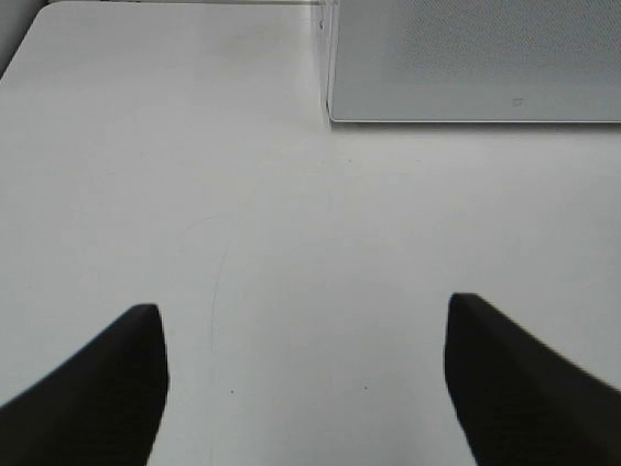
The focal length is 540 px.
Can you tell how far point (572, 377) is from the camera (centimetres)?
I'd estimate 8.5cm.

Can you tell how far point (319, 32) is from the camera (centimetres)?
I'd estimate 59.7cm.

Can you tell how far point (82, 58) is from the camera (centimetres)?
I'd estimate 59.5cm.

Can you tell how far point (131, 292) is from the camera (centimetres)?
I'd estimate 40.8cm.

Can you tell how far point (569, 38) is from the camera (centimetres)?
I'd estimate 45.1cm.

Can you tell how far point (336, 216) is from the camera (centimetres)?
I'd estimate 45.8cm.

